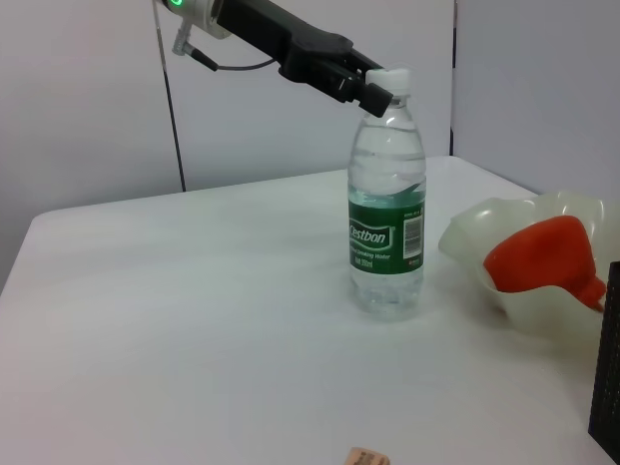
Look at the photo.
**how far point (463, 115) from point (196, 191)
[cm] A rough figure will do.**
40 centimetres.

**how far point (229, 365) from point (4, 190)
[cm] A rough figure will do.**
51 centimetres.

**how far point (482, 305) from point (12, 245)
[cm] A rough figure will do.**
64 centimetres.

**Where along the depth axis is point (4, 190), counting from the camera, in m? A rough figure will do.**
0.80 metres.

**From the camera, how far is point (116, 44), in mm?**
774 millimetres.

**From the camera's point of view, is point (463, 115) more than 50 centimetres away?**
Yes.

